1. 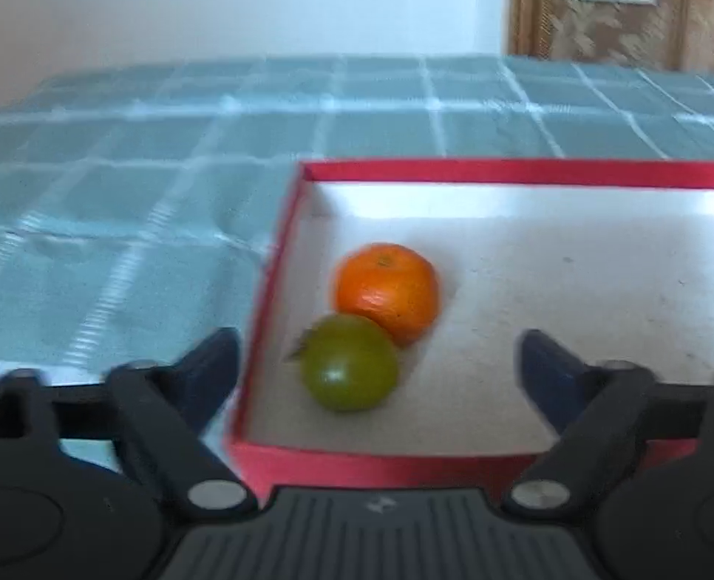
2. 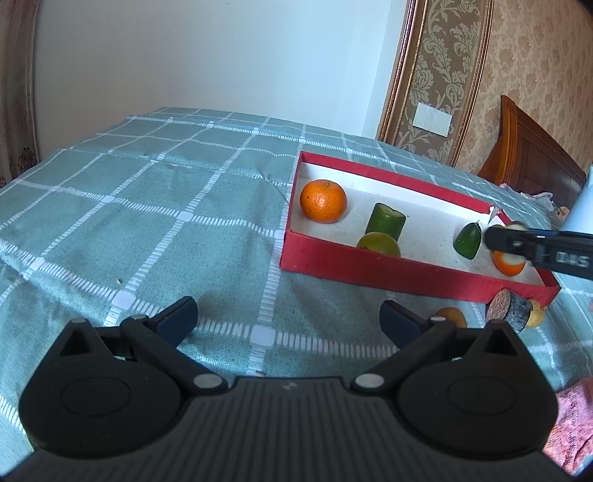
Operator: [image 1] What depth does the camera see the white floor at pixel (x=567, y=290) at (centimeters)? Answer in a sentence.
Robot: It's about 25.1 cm away.
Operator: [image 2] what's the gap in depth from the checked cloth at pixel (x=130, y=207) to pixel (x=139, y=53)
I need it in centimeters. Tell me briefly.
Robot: by 39.2 cm
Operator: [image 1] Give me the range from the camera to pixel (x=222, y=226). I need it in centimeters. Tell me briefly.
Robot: Close to 30.4 cm.
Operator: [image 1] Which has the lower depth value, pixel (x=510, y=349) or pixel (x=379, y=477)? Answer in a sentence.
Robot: Pixel (x=379, y=477) is nearer the lens.
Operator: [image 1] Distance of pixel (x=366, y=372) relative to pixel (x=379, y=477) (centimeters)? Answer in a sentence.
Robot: They're about 4.1 cm apart.
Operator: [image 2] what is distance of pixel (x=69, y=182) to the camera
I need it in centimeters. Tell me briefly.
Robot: 24.2 cm, roughly.
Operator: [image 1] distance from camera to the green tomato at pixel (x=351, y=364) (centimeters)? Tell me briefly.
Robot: Estimated at 18.5 cm.
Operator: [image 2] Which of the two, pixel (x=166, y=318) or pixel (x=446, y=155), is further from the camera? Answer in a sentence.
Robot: Pixel (x=446, y=155) is further away.
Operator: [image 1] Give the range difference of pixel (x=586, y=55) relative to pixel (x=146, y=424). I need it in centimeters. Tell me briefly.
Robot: About 72.2 cm further away.
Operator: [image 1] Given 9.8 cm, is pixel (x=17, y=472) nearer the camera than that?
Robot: yes
